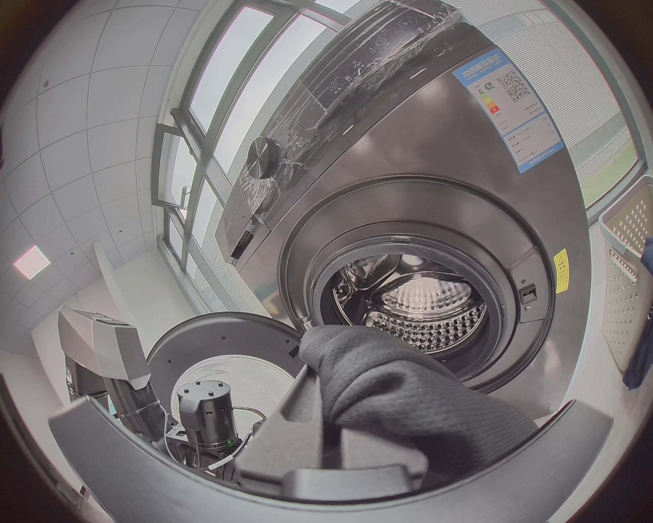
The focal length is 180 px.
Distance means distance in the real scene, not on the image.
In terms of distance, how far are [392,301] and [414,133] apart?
53.1 cm

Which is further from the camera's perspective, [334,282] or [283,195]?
[334,282]

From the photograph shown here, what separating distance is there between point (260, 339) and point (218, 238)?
0.837ft

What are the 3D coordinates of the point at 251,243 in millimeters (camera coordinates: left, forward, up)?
(147, 325, 35)

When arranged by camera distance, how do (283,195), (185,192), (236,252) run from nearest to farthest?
(283,195) → (236,252) → (185,192)

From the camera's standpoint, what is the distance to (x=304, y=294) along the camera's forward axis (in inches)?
12.98

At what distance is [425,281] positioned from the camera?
19.47 inches

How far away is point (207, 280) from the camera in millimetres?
2305

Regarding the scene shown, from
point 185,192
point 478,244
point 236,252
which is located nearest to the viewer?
point 478,244

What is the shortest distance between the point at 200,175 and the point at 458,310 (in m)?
2.257

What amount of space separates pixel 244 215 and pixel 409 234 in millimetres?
264

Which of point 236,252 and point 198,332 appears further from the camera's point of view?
point 236,252

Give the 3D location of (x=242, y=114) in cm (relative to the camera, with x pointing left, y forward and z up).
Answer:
(65.1, 102.5, 112.3)

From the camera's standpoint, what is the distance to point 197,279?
9.348 ft

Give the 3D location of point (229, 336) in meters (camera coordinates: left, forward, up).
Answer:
(0.190, 0.298, -0.144)

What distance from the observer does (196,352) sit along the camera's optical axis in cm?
26.7

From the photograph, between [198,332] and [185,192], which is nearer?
[198,332]

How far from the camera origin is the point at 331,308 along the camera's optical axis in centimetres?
37.0

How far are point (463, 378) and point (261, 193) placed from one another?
0.456 meters

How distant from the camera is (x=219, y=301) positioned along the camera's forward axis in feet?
8.468

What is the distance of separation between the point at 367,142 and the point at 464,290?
50.4cm

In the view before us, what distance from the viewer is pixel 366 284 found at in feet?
2.016

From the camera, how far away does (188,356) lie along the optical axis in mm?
258
